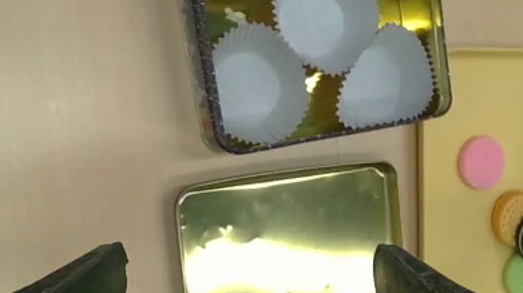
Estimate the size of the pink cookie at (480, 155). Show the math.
True span ≈ 4.3 cm
Edge pixels: (480, 137), (480, 187)
Apparent span = 187 − 137 = 50 px
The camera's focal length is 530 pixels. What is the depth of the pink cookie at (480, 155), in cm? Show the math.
Depth = focal length × true span / apparent span = 530 × 4.3 / 50 = 45.6 cm
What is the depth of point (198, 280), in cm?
37.1
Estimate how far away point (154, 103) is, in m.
0.349
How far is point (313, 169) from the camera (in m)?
0.389
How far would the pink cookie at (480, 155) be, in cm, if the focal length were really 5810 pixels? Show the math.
Depth = focal length × true span / apparent span = 5810 × 4.3 / 50 = 499.7 cm
